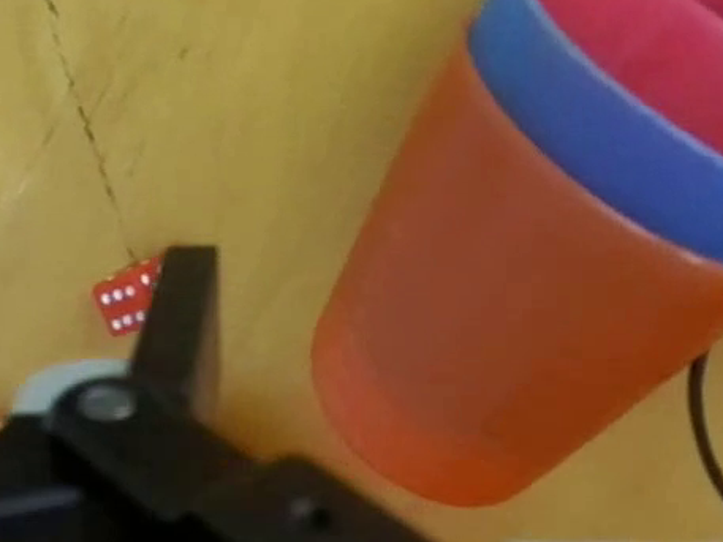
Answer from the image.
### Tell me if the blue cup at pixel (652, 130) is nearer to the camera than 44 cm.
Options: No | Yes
Yes

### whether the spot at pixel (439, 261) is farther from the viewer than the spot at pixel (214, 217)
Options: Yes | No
No

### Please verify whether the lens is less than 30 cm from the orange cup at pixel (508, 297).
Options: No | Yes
Yes

